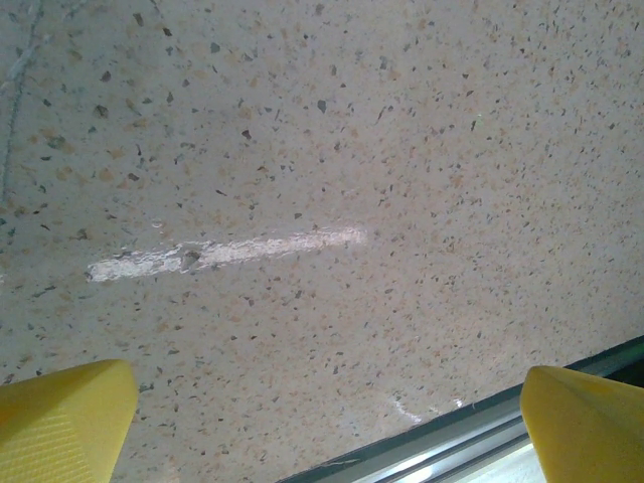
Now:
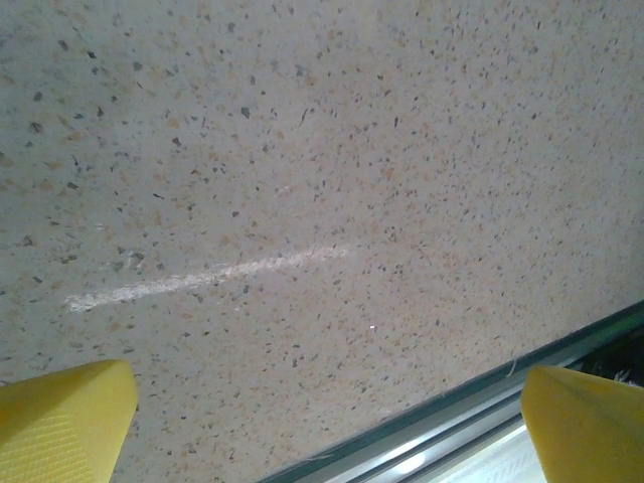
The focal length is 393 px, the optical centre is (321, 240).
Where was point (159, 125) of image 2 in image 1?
[230, 115]
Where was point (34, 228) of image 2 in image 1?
[90, 221]
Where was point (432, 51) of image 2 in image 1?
[522, 49]
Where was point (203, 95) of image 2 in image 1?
[281, 84]
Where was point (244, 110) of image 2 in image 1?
[320, 103]
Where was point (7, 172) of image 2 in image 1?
[67, 159]
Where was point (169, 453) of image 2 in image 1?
[203, 453]
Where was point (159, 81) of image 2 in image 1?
[236, 65]
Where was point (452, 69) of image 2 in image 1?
[539, 71]
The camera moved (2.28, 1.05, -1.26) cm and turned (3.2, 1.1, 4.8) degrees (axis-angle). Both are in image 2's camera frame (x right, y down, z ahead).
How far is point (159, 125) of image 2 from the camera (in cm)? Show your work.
Match in image 1: (230, 115)
Lens distortion: small
Corrected for the turn = (230, 115) rotated by (-3.2, -1.1, -4.8) degrees = (214, 146)
Shift in x = 214 - 159 = 55 px
Pixels from centre = 214 - 321 = -107 px
Depth = (focal length * move right - pixels from centre * move ahead) / shift = (393 * 2.28 - (-107) * (-1.26)) / 55 = (896.04 - 134.82) / 55 = 761.22 / 55 = 13.8 cm
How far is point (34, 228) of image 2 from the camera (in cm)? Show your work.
Match in image 1: (90, 221)
Lens distortion: small
Corrected for the turn = (90, 221) rotated by (-3.2, -1.1, -4.8) degrees = (80, 263)
Shift in x = 80 - 34 = 46 px
Pixels from centre = 80 - 321 = -241 px
Depth = (focal length * move right - pixels from centre * move ahead) / shift = (393 * 2.28 - (-241) * (-1.26)) / 46 = (896.04 - 303.66) / 46 = 592.38 / 46 = 12.9 cm
